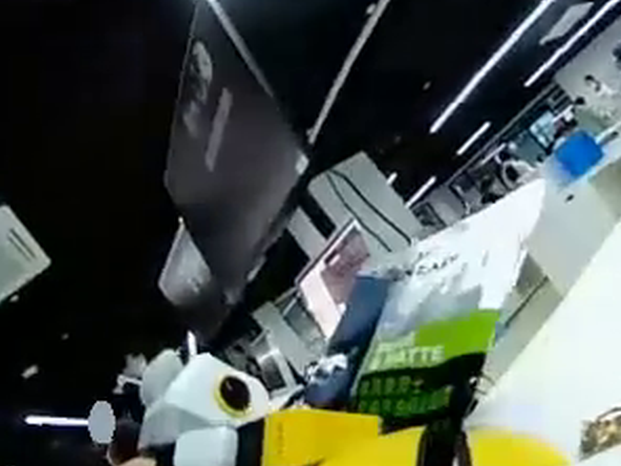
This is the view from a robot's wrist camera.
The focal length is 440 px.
Report the depth value at point (422, 99). Use metres. Number only.
4.87

How distant is point (265, 36) from point (240, 198) in metres? Number only.
2.53

Estimate the distance that separates point (596, 429) and point (152, 7). Use metres. Number only.
2.43

camera to point (596, 429) distance pls
Use metres. Number only.
0.34

how far away is point (380, 43) from point (603, 59)
Use metres. Number only.
2.80

